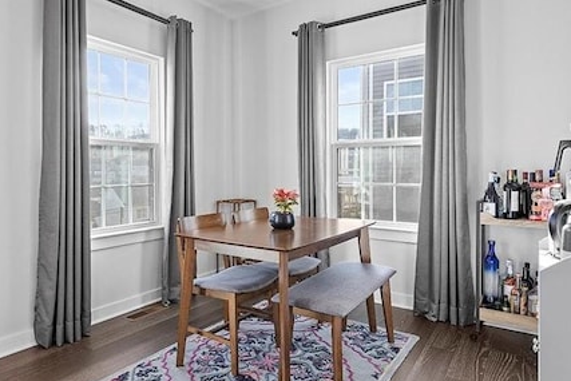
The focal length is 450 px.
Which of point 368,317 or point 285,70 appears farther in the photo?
point 285,70

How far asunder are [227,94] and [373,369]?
9.32 feet

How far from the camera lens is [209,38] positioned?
4.12 meters

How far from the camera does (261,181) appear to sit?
435cm

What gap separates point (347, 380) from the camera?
239 centimetres

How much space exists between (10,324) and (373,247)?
8.84 feet

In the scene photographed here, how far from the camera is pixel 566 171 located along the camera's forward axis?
3.00 m

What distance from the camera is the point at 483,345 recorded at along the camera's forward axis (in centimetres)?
294

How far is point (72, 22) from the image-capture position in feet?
8.71

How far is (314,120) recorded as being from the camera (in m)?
3.86

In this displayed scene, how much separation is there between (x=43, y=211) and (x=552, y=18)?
3469 millimetres

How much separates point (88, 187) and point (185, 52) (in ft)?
4.82

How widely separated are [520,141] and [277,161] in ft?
6.42

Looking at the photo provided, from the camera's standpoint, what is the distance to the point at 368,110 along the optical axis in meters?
3.85

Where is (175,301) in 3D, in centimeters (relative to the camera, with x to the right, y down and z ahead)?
(-89, 90, 358)

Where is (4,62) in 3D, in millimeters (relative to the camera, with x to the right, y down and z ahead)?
(-1658, -758, 2427)

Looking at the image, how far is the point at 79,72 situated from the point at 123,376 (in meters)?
1.85

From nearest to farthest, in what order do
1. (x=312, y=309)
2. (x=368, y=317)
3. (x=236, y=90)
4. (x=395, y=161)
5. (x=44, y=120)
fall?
(x=312, y=309) < (x=44, y=120) < (x=368, y=317) < (x=395, y=161) < (x=236, y=90)

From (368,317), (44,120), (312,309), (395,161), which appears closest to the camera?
(312,309)

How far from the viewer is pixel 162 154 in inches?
142

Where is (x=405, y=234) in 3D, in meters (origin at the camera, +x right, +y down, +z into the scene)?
(0.93, 0.34, 3.67)

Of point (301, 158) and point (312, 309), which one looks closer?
point (312, 309)

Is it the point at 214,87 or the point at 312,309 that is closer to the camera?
the point at 312,309
